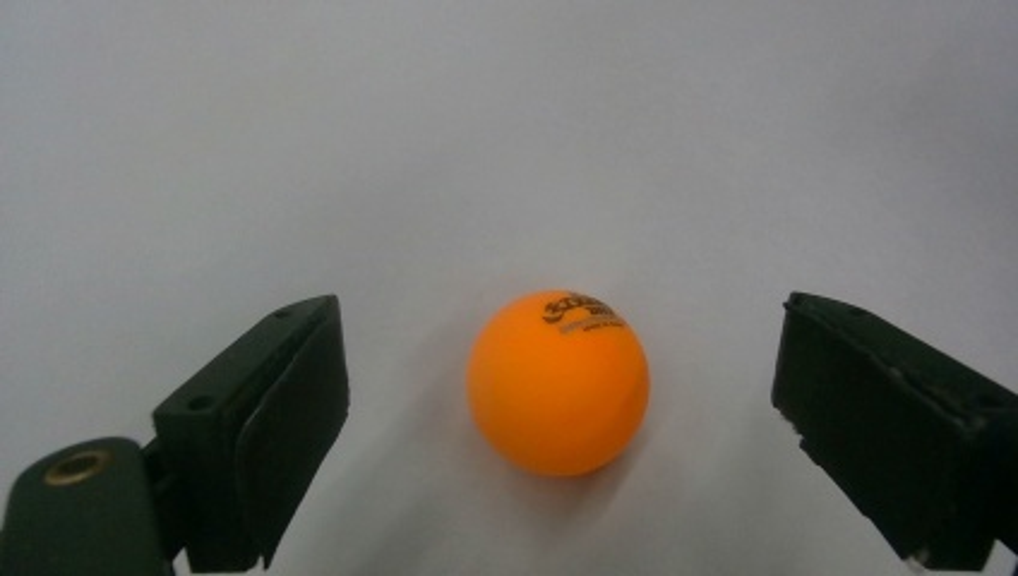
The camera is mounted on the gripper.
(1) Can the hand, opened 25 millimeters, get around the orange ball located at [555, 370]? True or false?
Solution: false
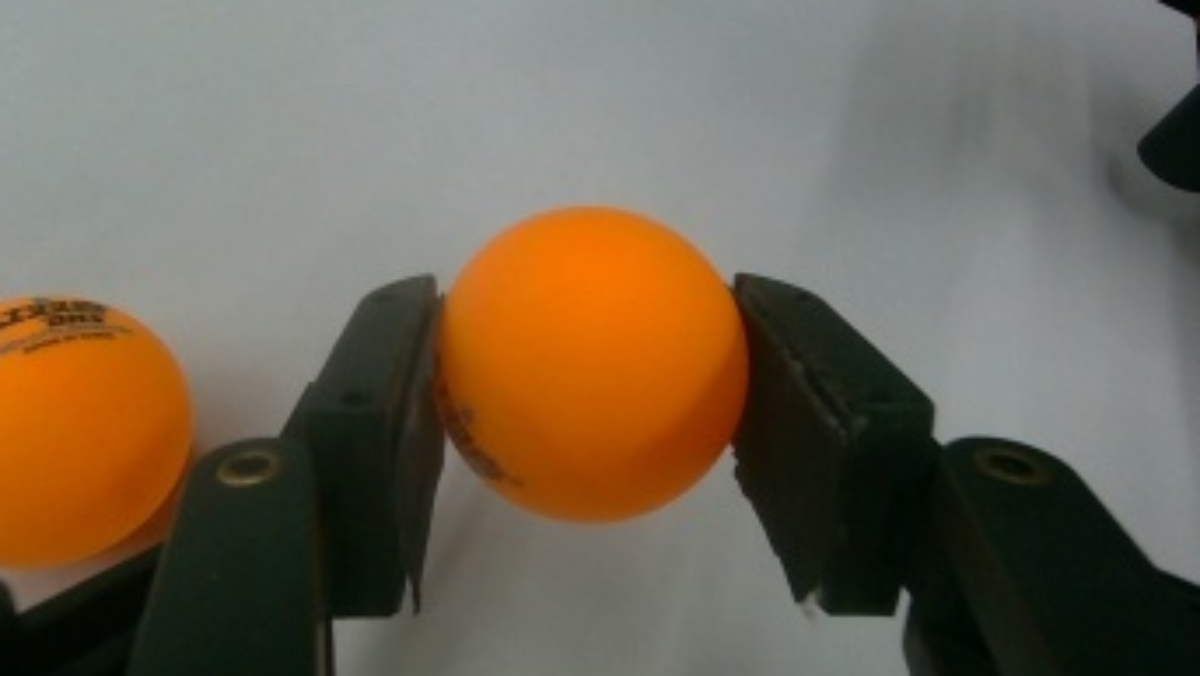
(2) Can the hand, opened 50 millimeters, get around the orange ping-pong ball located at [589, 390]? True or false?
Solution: true
